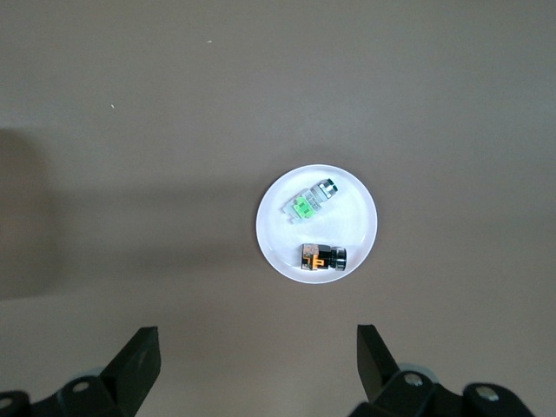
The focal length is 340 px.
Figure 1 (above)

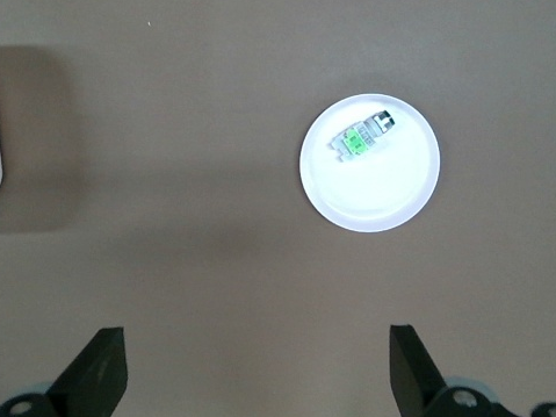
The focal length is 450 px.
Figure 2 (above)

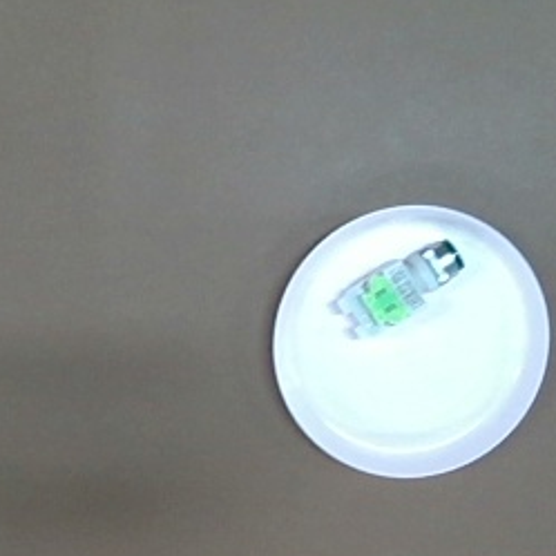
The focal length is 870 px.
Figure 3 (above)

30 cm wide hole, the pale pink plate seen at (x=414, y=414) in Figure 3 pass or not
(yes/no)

yes

